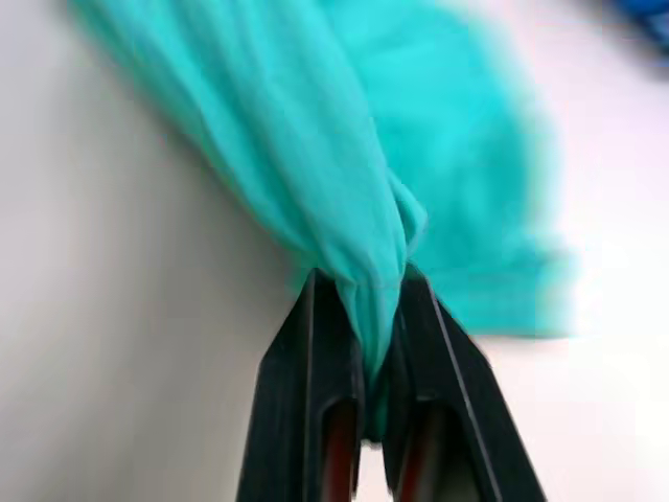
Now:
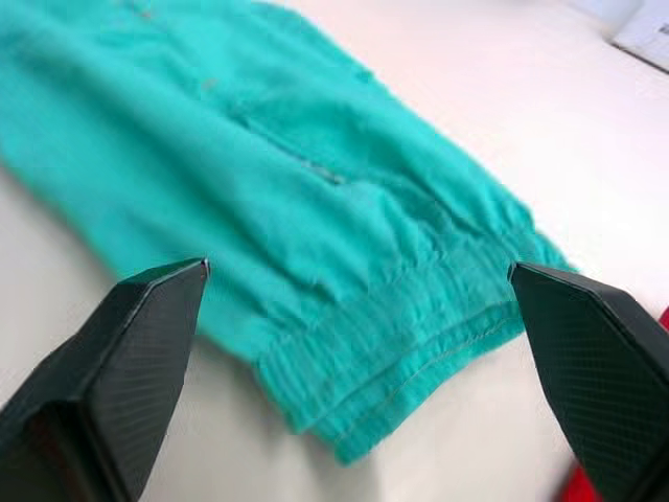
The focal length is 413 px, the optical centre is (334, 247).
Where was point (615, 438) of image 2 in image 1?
on the gripper
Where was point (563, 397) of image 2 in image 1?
on the gripper
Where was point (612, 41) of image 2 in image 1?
out of view
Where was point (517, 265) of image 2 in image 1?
on the gripper
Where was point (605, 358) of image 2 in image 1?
on the gripper
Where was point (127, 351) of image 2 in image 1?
on the gripper
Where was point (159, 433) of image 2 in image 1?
on the gripper
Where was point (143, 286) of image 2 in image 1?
on the gripper
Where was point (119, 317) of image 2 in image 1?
on the gripper
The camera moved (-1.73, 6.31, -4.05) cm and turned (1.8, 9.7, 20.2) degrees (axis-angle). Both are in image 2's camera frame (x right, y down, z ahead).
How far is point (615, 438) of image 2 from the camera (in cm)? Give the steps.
In image 1: it moves with the camera, so can't triangulate
Depth ≈ 6.4 cm
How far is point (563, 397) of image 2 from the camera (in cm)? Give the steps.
In image 1: it moves with the camera, so can't triangulate
Depth ≈ 7.8 cm
